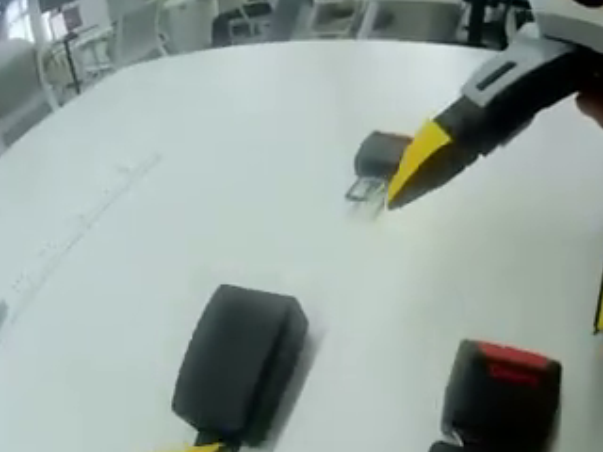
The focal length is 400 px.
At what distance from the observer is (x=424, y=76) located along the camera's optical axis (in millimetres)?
503

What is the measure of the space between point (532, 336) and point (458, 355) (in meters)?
0.06

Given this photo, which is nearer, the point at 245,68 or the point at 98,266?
the point at 98,266

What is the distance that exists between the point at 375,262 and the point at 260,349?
0.328 feet

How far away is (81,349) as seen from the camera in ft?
0.80

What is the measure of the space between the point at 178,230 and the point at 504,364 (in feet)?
0.85

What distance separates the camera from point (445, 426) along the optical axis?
146 mm

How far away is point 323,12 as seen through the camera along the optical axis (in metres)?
2.44

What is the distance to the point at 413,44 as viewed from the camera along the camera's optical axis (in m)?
0.65

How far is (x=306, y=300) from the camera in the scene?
23.6 cm

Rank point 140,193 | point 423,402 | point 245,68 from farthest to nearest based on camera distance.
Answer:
point 245,68 > point 140,193 > point 423,402

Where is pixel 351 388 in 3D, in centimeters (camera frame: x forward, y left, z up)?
(18.6, -2.2, -8.1)

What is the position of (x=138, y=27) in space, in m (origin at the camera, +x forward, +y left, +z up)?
(2.472, 1.264, 1.409)

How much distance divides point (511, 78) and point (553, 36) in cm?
3.4

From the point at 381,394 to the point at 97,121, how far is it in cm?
66.1

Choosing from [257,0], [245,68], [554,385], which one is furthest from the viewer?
[257,0]

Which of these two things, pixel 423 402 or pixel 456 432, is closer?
pixel 456 432

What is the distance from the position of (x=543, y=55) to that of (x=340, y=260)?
0.568 feet

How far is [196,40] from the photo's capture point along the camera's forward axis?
365.9cm

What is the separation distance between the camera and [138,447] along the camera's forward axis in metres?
0.18

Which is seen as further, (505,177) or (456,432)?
(505,177)

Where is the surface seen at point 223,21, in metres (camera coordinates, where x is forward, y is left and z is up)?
(3.514, 0.879, 1.965)

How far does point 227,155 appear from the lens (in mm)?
400
